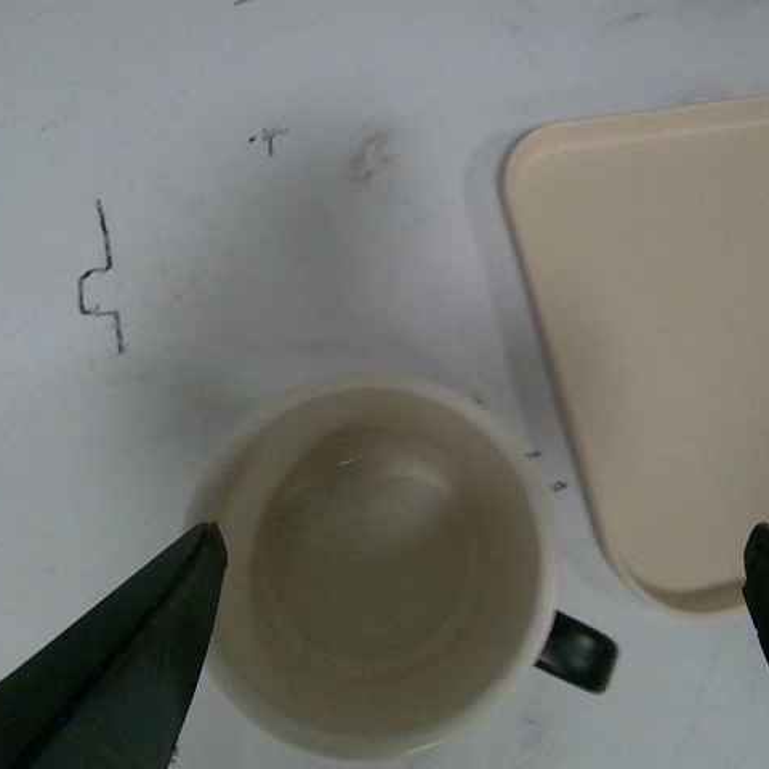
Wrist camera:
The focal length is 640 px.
Is the robot's tool lined up with the mug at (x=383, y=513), allowing 4 cm of error?
a: No
b: Yes
Answer: a
If the gripper moves 5 cm in the direction it points, is it still short of the mug, or not?
a: No
b: Yes
Answer: b
